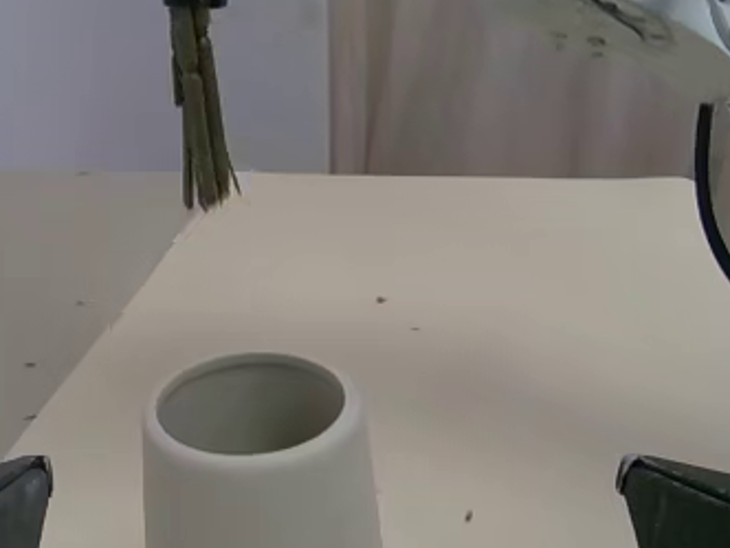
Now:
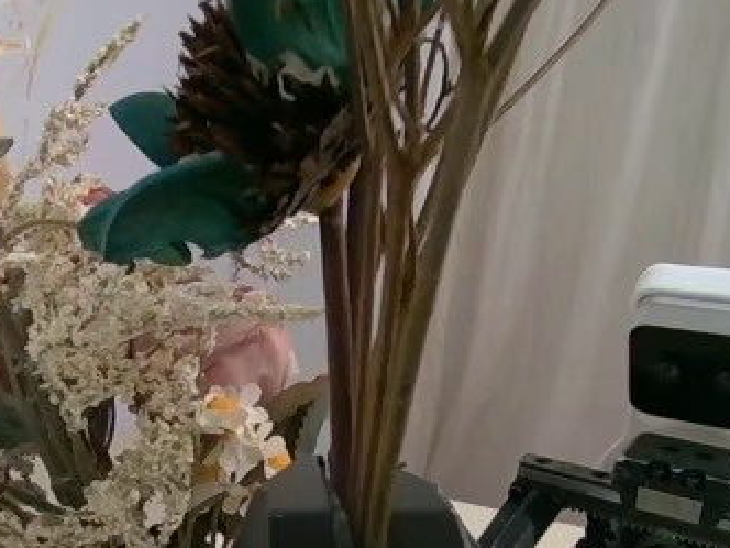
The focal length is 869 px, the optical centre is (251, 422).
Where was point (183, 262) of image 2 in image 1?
moved
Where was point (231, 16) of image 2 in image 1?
moved
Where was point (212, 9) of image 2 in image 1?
out of view
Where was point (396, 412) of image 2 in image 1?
moved
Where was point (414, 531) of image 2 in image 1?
on the gripper
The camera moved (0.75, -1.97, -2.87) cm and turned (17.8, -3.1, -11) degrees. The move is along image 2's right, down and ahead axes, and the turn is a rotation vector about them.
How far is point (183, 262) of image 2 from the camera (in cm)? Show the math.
Match in image 1: it moved, so can't triangulate
Depth ≈ 10.5 cm
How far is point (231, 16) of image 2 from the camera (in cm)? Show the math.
Match in image 1: it moved, so can't triangulate
Depth ≈ 9.3 cm
